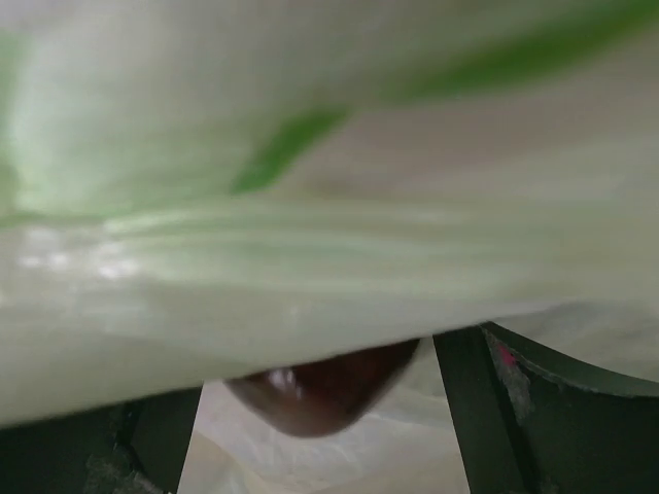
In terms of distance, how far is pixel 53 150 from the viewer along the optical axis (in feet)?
0.65

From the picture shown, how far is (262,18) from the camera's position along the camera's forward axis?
0.507ft

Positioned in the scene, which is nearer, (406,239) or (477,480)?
(477,480)

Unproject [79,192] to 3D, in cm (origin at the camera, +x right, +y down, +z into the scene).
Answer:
(-12.5, -2.8, 20.1)

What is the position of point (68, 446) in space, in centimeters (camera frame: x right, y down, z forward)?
(-4.3, 3.3, 6.5)

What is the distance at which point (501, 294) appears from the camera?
0.17m

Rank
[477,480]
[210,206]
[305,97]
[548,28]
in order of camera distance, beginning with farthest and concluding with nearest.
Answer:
[210,206] → [305,97] → [548,28] → [477,480]

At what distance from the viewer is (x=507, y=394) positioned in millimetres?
87

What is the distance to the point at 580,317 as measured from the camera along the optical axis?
0.17 m

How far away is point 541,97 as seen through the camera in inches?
5.63

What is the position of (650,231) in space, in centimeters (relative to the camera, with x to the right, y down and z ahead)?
(12.1, -0.6, 15.0)

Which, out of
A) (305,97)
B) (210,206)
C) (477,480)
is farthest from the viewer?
(210,206)

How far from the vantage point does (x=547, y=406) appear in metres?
0.07

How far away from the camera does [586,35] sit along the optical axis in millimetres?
134

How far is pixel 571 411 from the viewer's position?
6.4cm

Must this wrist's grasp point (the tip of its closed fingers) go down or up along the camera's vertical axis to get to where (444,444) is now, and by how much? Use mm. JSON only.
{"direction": "down", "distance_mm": 78}

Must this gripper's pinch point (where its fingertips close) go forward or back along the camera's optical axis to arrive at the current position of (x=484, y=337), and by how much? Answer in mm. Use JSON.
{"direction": "back", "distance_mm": 48}

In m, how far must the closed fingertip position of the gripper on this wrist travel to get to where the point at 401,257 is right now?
0.04

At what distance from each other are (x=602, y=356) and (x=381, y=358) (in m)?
0.11

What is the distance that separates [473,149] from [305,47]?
7.6 cm

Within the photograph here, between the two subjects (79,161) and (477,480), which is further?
(79,161)

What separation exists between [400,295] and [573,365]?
0.09 metres

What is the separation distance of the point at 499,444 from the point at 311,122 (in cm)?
13.1

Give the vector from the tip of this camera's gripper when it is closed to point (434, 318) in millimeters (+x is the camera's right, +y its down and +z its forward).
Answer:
(47, 9, 22)

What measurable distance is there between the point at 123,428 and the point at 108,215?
14.5 centimetres

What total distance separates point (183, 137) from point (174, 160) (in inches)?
0.47

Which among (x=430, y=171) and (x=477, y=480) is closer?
(x=477, y=480)
